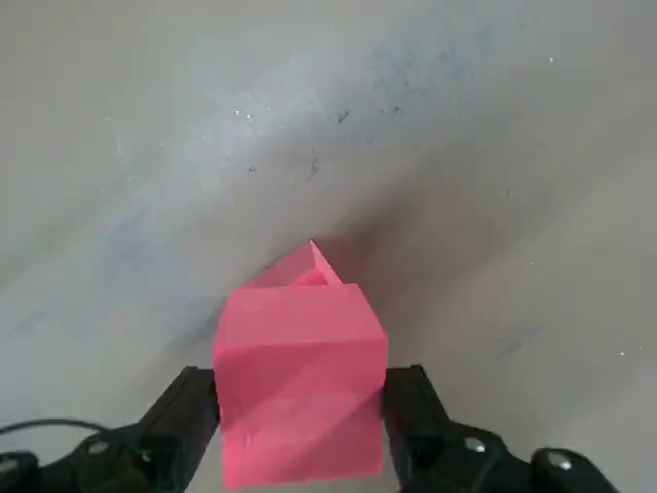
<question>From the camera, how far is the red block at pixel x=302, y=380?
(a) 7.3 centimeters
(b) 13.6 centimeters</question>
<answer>b</answer>
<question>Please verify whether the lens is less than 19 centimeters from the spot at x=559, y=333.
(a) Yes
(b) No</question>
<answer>b</answer>
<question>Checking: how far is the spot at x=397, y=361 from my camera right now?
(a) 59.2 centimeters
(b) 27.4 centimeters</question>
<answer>b</answer>
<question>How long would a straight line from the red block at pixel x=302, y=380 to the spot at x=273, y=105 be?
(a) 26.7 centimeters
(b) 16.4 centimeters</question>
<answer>b</answer>
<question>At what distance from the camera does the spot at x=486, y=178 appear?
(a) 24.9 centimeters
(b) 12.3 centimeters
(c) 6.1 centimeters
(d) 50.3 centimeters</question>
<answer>a</answer>
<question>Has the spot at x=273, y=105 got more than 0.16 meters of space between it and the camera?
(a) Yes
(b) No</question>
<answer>a</answer>
